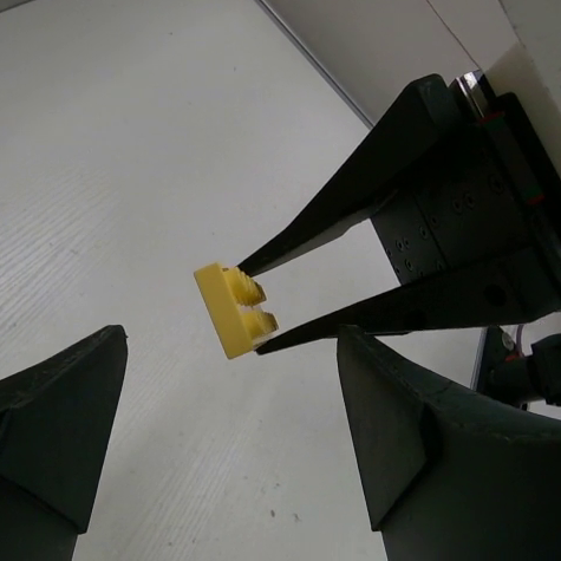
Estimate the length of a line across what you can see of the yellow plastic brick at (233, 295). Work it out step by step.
True size ≈ 2.9 cm
Edge pixels: (221, 266), (254, 347)
Apparent size = √((254 - 221)² + (347 - 266)²) = 87 px
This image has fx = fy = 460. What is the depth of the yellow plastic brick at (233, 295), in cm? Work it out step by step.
Depth = focal length × true size / apparent size = 460 × 2.9 / 87 = 15.3 cm
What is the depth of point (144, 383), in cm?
38.6
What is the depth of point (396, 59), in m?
0.712
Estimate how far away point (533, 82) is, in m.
0.129
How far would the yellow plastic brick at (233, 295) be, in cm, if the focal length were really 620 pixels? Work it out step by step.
Depth = focal length × true size / apparent size = 620 × 2.9 / 87 = 20.7 cm
